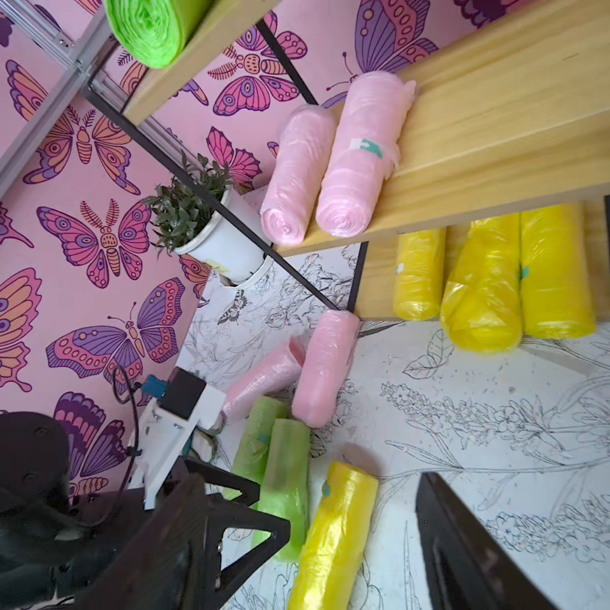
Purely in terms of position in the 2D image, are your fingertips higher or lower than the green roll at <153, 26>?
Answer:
lower
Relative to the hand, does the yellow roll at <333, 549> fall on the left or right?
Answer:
right
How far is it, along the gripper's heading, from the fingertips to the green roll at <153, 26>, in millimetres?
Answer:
~177 millimetres
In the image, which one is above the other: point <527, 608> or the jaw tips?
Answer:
the jaw tips
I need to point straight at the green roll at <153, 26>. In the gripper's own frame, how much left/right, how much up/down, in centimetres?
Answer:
left: 9.1 centimetres, then up: 13.1 centimetres
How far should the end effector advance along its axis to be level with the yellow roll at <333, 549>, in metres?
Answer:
~0.129 metres
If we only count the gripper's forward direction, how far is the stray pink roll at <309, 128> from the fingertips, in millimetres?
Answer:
~319 millimetres
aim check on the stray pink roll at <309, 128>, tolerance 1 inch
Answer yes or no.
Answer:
no
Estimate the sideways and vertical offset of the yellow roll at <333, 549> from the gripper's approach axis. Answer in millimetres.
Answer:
right: 21 millimetres, then down: 254 millimetres
